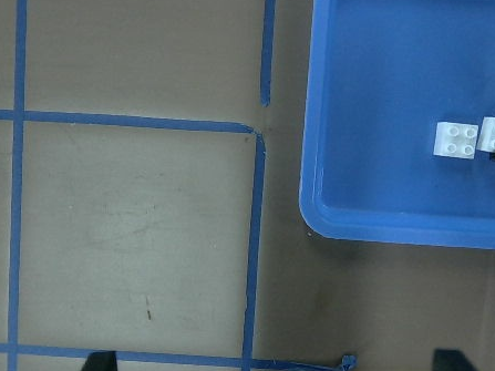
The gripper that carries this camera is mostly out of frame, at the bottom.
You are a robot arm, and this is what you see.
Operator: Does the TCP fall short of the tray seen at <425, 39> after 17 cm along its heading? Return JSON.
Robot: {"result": true}
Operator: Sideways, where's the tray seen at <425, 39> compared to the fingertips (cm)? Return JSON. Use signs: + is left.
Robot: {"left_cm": -16.7}
